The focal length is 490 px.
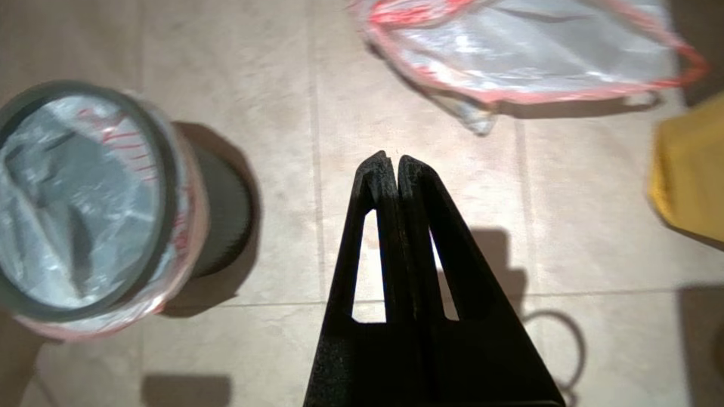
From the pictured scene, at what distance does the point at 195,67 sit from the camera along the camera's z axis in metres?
0.789

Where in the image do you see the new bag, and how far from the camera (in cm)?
(522,44), 60.8 cm

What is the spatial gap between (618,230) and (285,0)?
0.607m

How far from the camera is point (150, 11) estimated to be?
2.739 feet

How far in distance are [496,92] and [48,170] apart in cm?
55.5

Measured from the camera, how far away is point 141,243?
58.3cm

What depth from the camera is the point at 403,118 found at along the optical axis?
719mm

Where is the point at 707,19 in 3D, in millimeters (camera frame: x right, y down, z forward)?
(474, -253, 652)

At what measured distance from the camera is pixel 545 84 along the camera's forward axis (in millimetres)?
598

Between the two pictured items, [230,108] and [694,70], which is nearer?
[694,70]

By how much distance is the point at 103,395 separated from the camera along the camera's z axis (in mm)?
770

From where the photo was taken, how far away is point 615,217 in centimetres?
66.1

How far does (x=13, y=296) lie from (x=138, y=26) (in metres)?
0.529

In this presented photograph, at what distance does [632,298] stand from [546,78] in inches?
12.47

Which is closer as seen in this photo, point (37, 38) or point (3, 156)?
point (3, 156)

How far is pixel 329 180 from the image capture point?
0.732 metres

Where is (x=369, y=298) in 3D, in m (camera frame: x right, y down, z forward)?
(0.010, 0.138, 0.705)
